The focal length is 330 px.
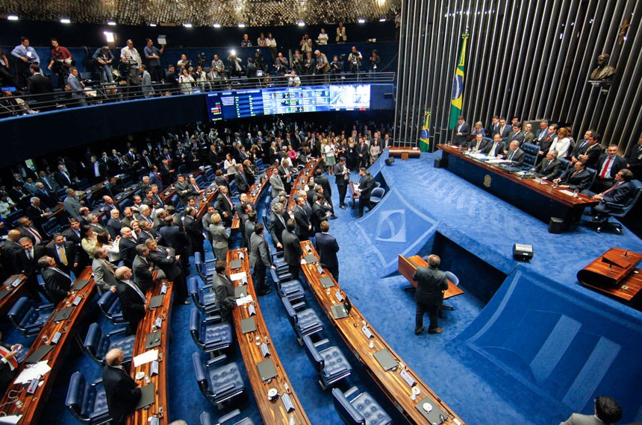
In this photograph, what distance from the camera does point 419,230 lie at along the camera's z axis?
795cm

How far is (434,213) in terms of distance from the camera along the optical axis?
7902 millimetres

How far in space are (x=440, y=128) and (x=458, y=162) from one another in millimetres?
5046

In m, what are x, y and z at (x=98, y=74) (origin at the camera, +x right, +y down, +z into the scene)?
(-8.17, -5.08, 12.01)

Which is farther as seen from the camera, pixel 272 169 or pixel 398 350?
pixel 272 169

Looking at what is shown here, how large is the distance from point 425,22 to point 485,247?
12.0m

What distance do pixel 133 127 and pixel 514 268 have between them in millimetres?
11780

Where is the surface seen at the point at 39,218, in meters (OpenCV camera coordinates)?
(-7.46, 0.17, 8.66)

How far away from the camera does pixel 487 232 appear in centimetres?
673

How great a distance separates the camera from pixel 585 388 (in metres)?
4.29

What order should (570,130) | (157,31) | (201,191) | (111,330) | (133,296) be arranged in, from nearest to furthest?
(133,296) → (111,330) → (570,130) → (201,191) → (157,31)

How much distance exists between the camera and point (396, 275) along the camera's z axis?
759cm

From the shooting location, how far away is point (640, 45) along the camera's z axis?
24.6 feet

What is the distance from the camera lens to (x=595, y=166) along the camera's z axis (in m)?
7.40

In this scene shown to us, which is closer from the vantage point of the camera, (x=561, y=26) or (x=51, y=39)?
(x=561, y=26)

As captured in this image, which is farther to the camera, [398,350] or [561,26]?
[561,26]

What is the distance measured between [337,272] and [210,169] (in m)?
9.11

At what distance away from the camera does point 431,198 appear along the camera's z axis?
8844mm

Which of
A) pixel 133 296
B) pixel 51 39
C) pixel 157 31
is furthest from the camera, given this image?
pixel 157 31

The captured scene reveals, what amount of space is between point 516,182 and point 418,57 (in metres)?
9.77

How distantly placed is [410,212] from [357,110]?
10455 millimetres

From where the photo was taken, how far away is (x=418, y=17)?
47.5 ft

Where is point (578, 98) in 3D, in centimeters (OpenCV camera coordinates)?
(718, -317, 911)
